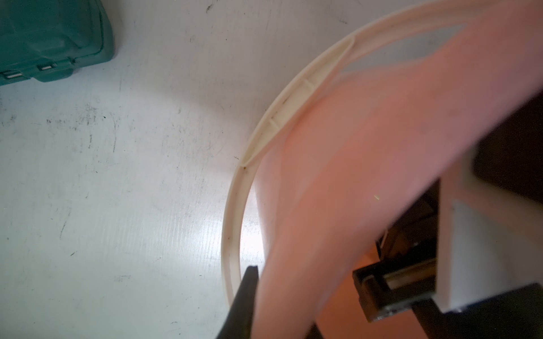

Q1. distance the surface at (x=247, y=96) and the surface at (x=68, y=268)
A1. 271 mm

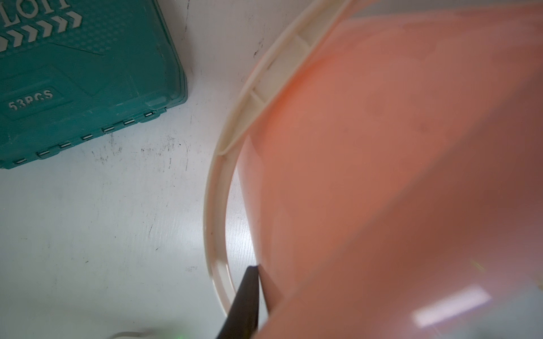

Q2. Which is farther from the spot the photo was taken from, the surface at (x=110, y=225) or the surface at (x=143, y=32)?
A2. the surface at (x=110, y=225)

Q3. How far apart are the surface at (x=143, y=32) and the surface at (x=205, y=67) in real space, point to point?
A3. 75 mm

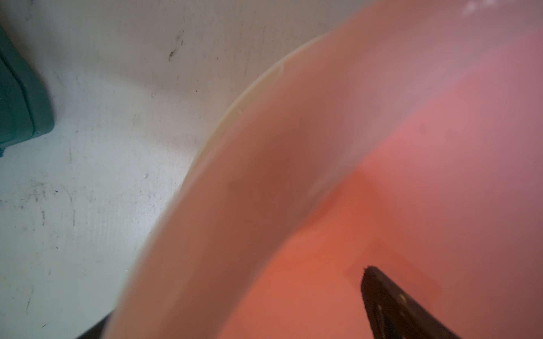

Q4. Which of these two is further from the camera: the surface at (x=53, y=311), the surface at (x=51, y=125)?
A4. the surface at (x=53, y=311)

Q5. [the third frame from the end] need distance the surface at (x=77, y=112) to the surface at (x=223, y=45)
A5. 164 mm

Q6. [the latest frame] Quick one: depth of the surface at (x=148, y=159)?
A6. 182 mm

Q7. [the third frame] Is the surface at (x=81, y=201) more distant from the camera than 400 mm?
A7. no

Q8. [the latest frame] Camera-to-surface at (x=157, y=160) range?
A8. 184 mm

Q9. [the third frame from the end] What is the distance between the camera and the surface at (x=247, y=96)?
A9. 228 mm

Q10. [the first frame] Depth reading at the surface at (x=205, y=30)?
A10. 208 mm

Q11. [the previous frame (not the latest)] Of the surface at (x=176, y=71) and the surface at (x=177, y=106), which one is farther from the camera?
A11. the surface at (x=177, y=106)

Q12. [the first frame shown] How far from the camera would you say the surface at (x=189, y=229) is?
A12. 234 mm

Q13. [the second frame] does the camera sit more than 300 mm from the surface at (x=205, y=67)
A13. no

